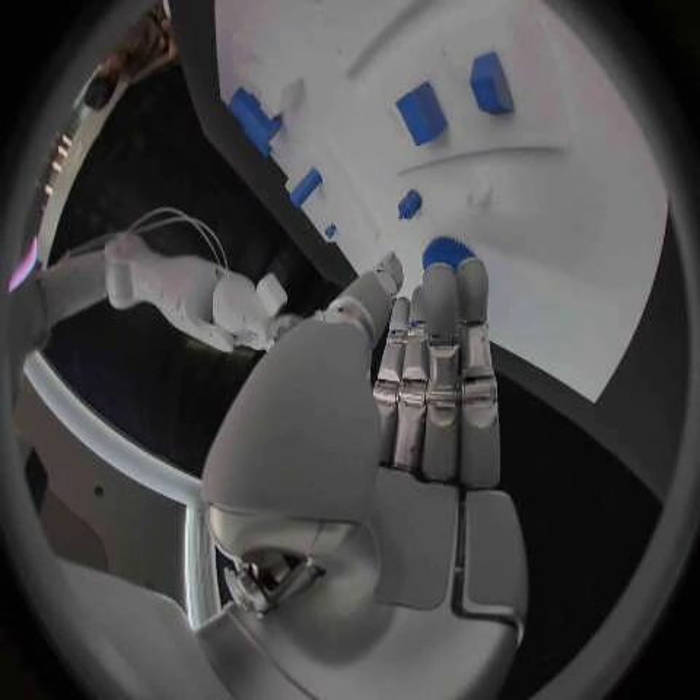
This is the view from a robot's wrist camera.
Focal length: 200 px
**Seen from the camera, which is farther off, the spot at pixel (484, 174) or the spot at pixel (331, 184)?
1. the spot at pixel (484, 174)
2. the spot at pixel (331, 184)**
2

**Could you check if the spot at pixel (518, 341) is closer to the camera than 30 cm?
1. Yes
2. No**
1

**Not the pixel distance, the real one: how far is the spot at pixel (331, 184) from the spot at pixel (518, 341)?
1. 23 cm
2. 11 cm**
1

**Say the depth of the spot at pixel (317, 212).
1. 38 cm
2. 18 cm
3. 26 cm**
3

